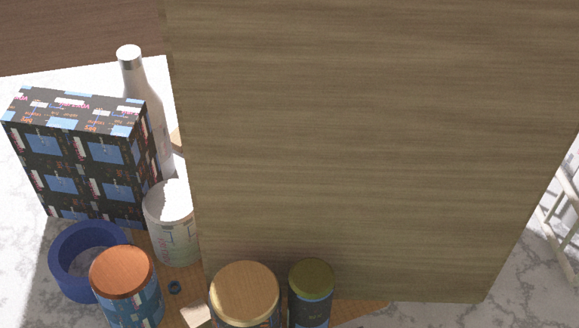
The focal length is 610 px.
Could you estimate how far the block at pixel [197, 318] is from the camera? Use a full sentence.
The camera is separated from the block at pixel [197, 318] by 749 millimetres.
What's the spatial distance between the jar at pixel [245, 304] and the point at [171, 252]? Use a full sentence.
From the jar at pixel [245, 304] to the point at [171, 252] it is 184 millimetres.
In this picture, how far from the camera is the can at pixel [172, 223]? Use a full sentence.
The camera is separated from the can at pixel [172, 223] by 748 millimetres.
How far apart are the can at pixel [172, 223] and the point at [122, 184] in real space, point to point? Use a full sentence.
A string stretched from the can at pixel [172, 223] to the point at [122, 184] would measure 95 millimetres.
